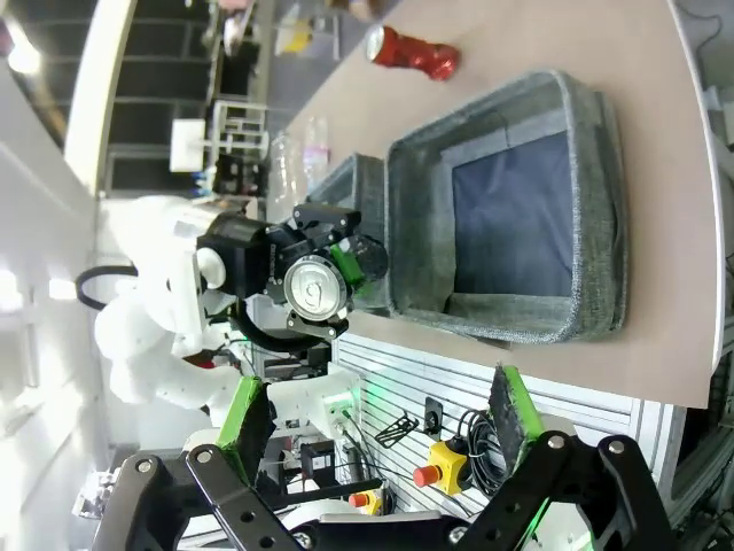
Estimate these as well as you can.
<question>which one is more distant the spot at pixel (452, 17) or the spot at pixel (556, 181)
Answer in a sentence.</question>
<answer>Of the two, the spot at pixel (452, 17) and the spot at pixel (556, 181), the farther is the spot at pixel (452, 17).</answer>
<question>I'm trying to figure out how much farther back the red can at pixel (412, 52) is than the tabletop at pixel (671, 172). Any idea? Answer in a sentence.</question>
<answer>Taking the tabletop at pixel (671, 172) as the reference, the red can at pixel (412, 52) is farther away by 207 mm.</answer>
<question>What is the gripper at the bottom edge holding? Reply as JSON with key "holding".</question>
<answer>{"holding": null}</answer>
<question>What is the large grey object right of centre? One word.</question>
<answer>Bin</answer>
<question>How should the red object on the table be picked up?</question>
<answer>Grip it gently around its middle so it isn't crushed.</answer>
